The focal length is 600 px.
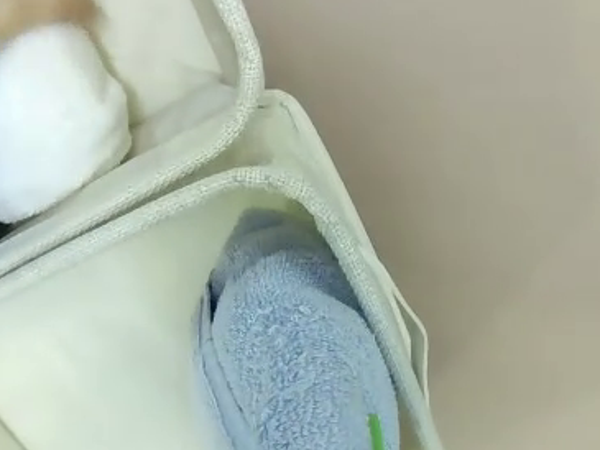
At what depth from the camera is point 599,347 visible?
1.228 ft

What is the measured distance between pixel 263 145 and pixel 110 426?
0.870 feet

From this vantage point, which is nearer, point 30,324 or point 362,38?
point 362,38

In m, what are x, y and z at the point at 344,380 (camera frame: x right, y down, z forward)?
(0.011, 0.036, 0.135)

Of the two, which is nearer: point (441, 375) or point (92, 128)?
point (92, 128)

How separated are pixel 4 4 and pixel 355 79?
180 millimetres

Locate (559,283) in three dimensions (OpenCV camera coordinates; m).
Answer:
(0.167, 0.034, 0.356)

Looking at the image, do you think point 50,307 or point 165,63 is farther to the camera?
point 50,307

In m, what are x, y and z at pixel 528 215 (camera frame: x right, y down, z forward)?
(0.137, -0.008, 0.340)

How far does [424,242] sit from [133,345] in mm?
185

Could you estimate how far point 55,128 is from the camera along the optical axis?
230 millimetres

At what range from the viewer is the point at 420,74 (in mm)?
310

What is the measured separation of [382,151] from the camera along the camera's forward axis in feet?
1.060

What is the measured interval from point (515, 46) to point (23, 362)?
1.155 feet

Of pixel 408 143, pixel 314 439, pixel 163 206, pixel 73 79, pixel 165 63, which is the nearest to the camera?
pixel 314 439

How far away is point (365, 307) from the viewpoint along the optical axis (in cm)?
18.6

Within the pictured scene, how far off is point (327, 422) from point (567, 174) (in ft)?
0.898

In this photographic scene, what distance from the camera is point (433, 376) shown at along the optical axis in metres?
0.373

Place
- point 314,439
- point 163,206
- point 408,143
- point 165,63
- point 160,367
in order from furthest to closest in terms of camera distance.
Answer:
point 160,367, point 408,143, point 165,63, point 163,206, point 314,439

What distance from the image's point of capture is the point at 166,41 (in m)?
0.291

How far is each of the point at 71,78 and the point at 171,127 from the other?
6.6 cm

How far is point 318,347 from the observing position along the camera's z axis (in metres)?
0.146

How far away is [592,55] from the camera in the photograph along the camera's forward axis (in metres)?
0.309
